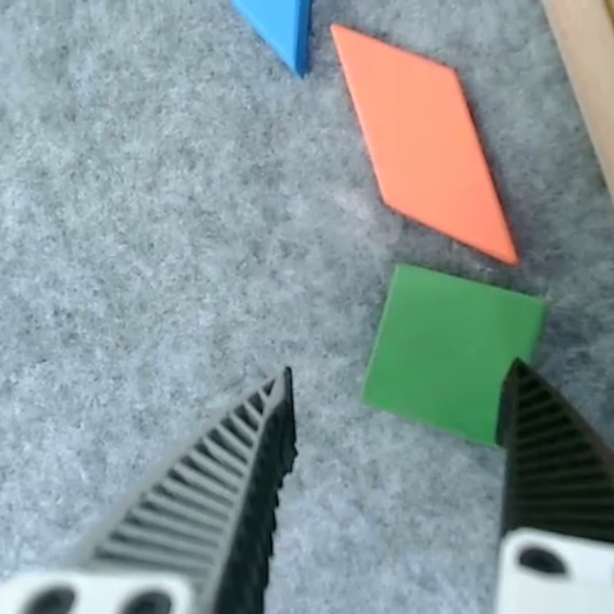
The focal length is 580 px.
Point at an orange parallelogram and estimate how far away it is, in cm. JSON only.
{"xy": [424, 142], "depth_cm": 13.7}
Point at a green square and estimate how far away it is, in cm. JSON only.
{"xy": [454, 349], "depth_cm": 13.4}
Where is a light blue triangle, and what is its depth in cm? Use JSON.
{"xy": [278, 26], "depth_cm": 14.9}
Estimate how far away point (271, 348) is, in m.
0.157
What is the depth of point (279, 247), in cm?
15.6
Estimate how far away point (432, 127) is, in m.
0.137
